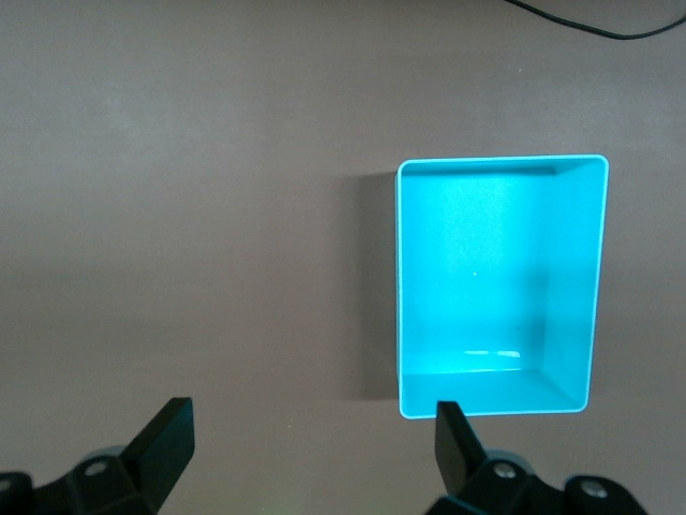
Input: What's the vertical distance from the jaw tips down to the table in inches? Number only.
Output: 16.9
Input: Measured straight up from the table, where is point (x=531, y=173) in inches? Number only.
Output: 0.0
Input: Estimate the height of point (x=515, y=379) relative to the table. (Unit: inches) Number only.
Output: 0.9
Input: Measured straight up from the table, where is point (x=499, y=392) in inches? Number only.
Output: 2.2
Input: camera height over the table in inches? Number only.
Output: 22.8
